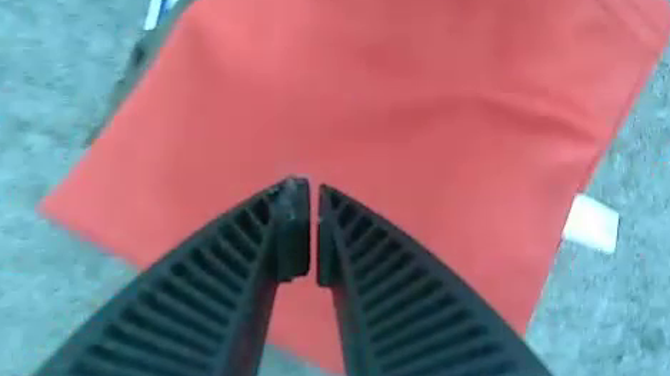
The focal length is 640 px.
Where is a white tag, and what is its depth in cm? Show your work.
Position in the image: (592, 225)
Opposite edges: (587, 245), (601, 203)
Apparent size = sqrt((601 - 587)^2 + (245 - 203)^2) = 44 px
True size ≈ 2.1 cm
Depth = focal length * true size / apparent size = 640 * 2.1 / 44 = 30.5 cm
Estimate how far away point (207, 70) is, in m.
0.20
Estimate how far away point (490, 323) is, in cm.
9.2
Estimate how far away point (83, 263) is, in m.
0.27
